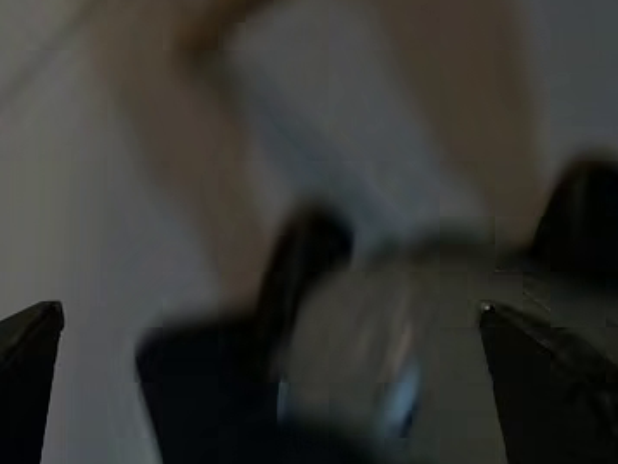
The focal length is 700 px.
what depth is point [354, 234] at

About 25.8 inches from the camera.

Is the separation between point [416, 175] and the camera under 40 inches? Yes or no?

yes

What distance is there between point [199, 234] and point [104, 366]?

6.1 inches

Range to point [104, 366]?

That's 24.8 inches.

